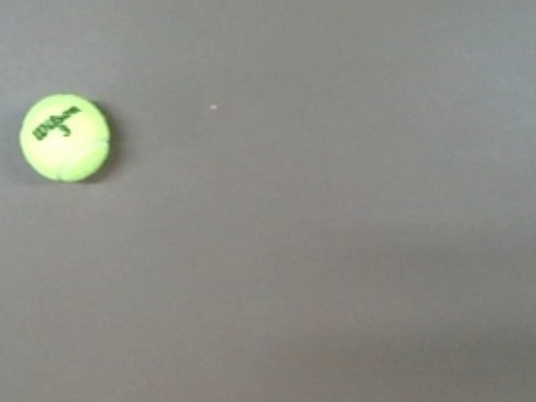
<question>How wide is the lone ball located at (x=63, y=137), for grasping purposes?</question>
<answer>7.2 cm.</answer>
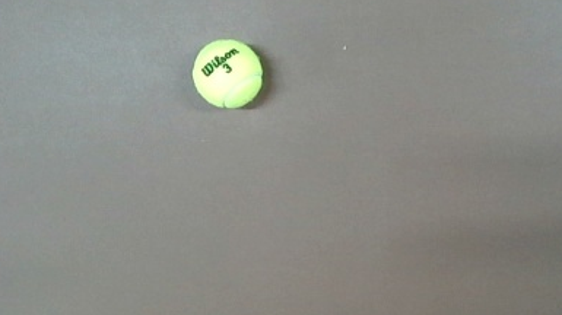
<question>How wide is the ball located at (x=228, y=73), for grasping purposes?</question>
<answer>7.0 cm.</answer>
